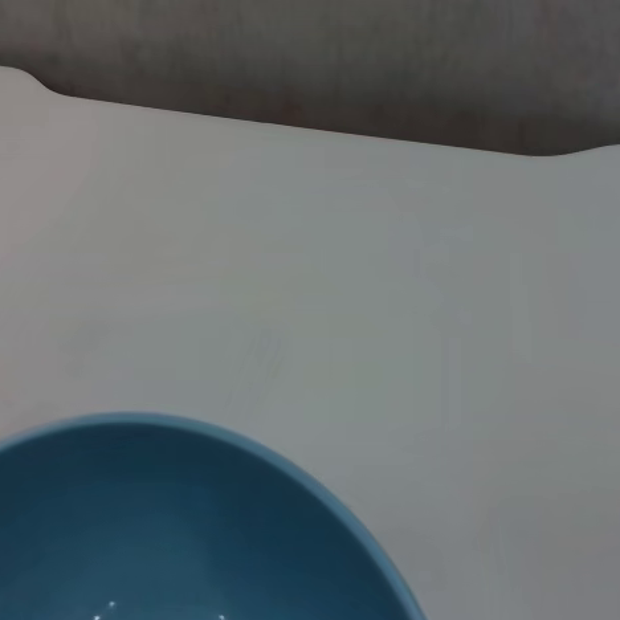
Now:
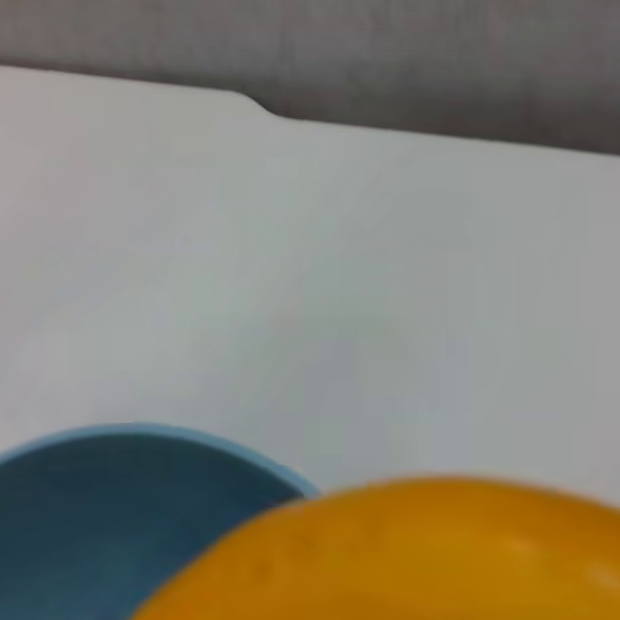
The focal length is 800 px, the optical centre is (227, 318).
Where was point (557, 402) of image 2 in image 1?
[278, 350]
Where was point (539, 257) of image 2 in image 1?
[280, 223]
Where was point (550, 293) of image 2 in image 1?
[285, 255]
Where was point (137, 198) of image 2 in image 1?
out of view
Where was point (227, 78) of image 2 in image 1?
[10, 54]
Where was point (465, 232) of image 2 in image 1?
[220, 202]
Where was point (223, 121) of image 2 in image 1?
[5, 96]
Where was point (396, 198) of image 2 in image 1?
[162, 170]
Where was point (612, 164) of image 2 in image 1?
[353, 140]
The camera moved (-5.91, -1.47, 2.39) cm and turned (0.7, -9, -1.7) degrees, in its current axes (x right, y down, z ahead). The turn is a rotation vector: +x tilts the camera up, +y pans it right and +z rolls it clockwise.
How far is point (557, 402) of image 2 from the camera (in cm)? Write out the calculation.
Same point in image 1: (278, 350)
Lens distortion: small
Without the rotation = (278, 350) rotated by (-0.7, 9, 1.7) degrees = (405, 364)
Shift in x = 405 − 557 = -152 px
Pixels from centre = 405 − 227 = 178 px
Depth = (focal length × move right − pixels from centre × move ahead) ÷ shift = (800 × (-5.91) − 178 × 2.39) ÷ (-152) = (-4728 − 425.42) ÷ (-152) = -5153.42 ÷ (-152) = 33.9 cm
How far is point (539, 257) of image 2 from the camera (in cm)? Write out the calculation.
Same point in image 1: (280, 223)
Lens distortion: small
Without the rotation = (280, 223) rotated by (-0.7, 9, 1.7) degrees = (411, 234)
Shift in x = 411 − 539 = -128 px
Pixels from centre = 411 − 227 = 184 px
Depth = (focal length × move right − pixels from centre × move ahead) ÷ shift = (800 × (-5.91) − 184 × 2.39) ÷ (-128) = (-4728 − 439.76) ÷ (-128) = -5167.76 ÷ (-128) = 40.4 cm
